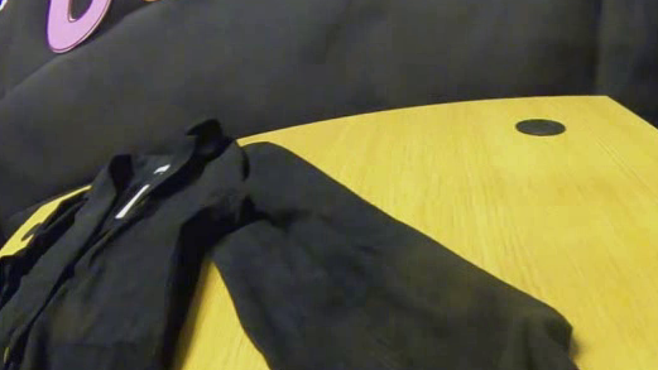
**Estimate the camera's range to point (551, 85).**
About 571 mm

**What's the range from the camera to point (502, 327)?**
About 158 mm

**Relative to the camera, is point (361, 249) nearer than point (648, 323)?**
No

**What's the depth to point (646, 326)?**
About 141 mm

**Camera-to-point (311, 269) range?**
About 250 mm

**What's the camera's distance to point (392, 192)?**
About 339 mm

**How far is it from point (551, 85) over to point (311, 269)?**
About 525 mm

